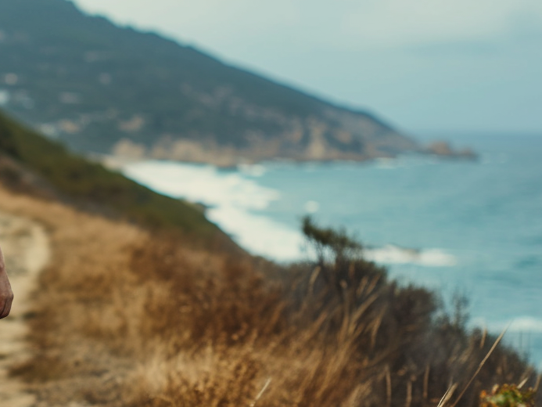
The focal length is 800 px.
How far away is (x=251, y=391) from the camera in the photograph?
5.00m

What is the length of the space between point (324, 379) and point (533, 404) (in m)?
1.31

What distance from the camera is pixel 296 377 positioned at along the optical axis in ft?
18.0

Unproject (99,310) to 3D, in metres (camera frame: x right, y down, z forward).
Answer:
(-1.88, 1.18, 8.71)

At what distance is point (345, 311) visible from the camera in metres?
7.05

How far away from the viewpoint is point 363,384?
5.73 m

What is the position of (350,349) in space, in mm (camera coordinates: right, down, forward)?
(597, 1130, 6467)

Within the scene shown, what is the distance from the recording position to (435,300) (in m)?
8.09

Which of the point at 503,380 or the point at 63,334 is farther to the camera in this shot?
the point at 63,334

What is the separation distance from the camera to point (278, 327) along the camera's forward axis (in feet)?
23.0

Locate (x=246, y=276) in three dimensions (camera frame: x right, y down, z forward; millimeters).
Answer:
(-279, 804, 8956)

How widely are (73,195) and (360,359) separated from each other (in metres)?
35.1

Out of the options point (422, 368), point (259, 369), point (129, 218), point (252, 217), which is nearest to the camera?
point (259, 369)

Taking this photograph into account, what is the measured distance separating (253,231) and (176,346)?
166 feet

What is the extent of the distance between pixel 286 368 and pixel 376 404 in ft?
2.31

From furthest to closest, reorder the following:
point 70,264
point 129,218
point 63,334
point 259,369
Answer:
point 129,218
point 70,264
point 63,334
point 259,369

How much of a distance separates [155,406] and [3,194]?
21.0m

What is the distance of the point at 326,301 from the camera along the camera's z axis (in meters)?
7.83

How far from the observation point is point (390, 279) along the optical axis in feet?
27.5

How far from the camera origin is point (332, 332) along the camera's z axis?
7.28 metres

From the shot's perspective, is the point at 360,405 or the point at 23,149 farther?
the point at 23,149

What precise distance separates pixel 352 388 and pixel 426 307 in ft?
7.36
